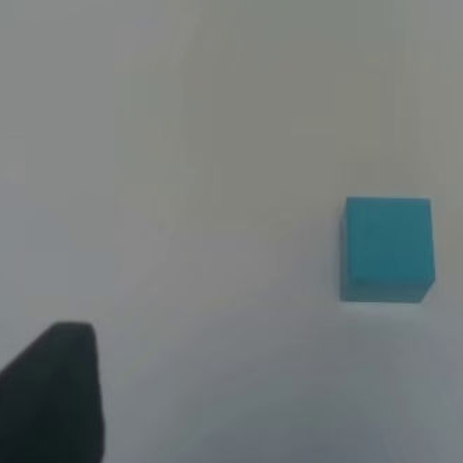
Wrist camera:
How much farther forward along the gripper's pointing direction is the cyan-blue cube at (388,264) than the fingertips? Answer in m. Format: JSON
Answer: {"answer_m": 0.217}
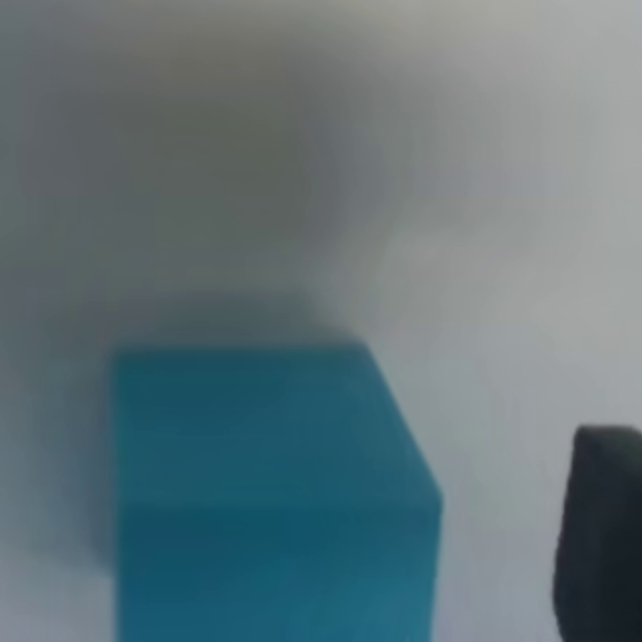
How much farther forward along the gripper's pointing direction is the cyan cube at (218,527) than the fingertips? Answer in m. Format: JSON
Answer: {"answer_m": 0.009}
